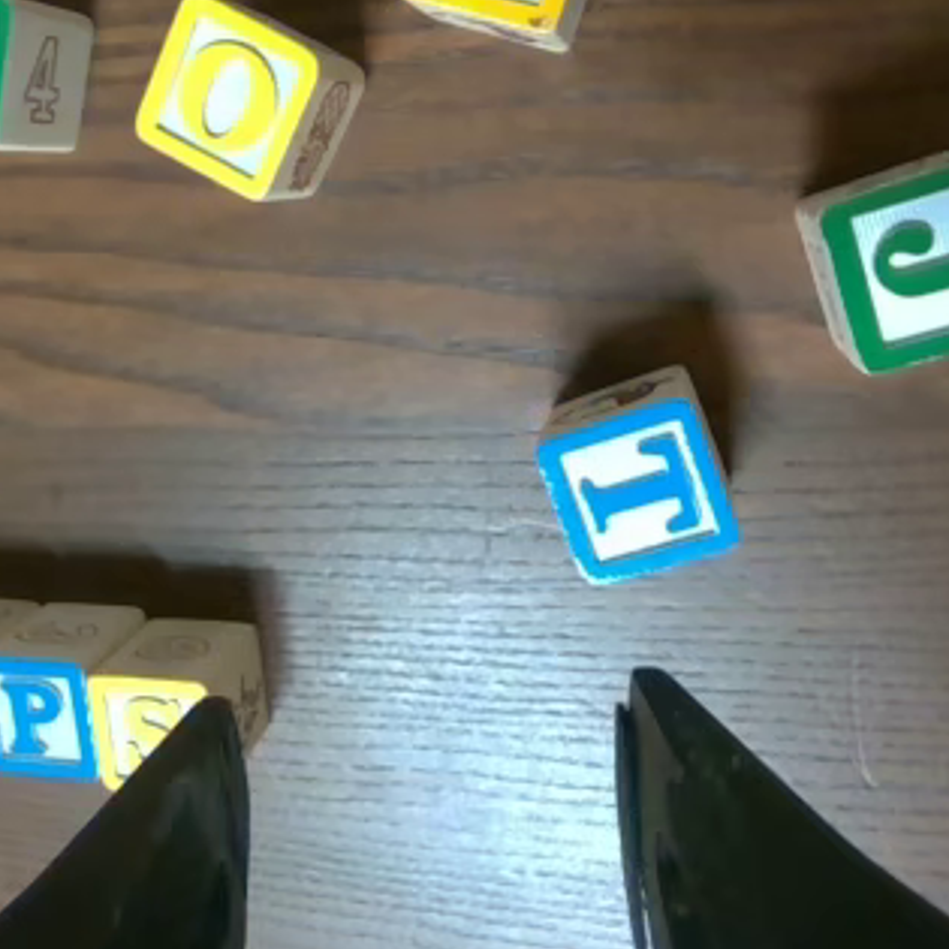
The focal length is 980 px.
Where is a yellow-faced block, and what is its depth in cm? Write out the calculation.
Location: (254, 91)
Opposite edges: (161, 60), (336, 147)
Size in pixels = sqrt((336 - 161)^2 + (147 - 60)^2) = 195 px
Physical size: about 3.8 cm
Depth = focal length * physical size / size in pixels = 980 * 3.8 / 195 = 19.1 cm
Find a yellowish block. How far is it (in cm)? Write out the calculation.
Location: (188, 661)
Opposite edges: (94, 710), (264, 686)
Size in pixels = sqrt((264 - 94)^2 + (710 - 686)^2) = 172 px
Physical size: about 3.9 cm
Depth = focal length * physical size / size in pixels = 980 * 3.9 / 172 = 22.2 cm
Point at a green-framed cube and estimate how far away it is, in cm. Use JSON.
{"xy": [926, 257], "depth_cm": 15.9}
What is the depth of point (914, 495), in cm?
19.6
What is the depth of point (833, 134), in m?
0.185
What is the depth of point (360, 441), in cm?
22.4
